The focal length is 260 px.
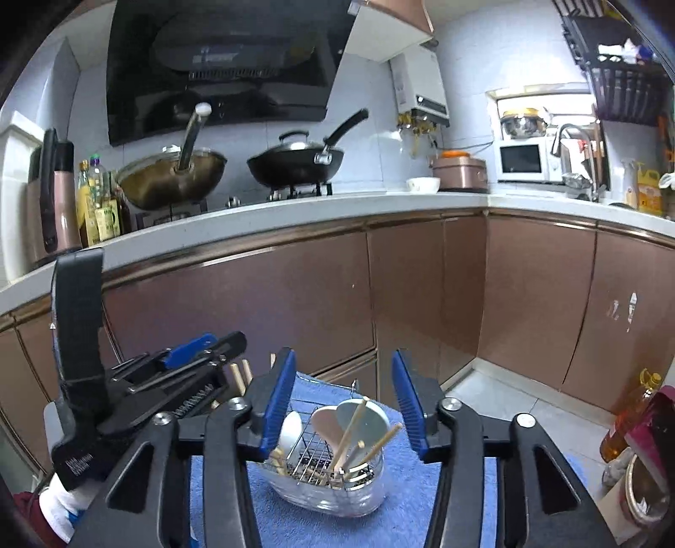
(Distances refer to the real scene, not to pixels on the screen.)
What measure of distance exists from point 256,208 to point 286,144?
0.39m

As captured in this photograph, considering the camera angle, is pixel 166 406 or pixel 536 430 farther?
pixel 166 406

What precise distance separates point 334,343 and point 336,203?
307 millimetres

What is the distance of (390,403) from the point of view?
0.76 metres

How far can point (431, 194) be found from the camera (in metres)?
0.65

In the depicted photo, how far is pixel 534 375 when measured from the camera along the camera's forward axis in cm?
80.5

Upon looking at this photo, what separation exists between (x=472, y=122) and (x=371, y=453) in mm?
1717

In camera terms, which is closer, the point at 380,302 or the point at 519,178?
the point at 380,302

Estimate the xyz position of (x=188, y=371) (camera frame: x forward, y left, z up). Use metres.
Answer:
(0.126, 0.090, -0.049)

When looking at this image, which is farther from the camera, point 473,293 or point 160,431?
point 473,293

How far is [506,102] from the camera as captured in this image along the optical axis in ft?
3.43

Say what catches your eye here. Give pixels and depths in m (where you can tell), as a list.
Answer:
- oil bottle [633,413]
- basket [637,489]
- white counter [295,207]: 0.457 m
- holder [329,485]: 0.195 m

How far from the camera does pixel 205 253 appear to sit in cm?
39.1

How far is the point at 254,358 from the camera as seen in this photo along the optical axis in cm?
48.0

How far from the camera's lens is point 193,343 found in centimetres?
19.4

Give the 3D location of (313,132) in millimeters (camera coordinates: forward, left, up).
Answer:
(993, 132, 677)

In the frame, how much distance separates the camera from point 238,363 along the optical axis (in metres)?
0.46

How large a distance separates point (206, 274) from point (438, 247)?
2.008 ft
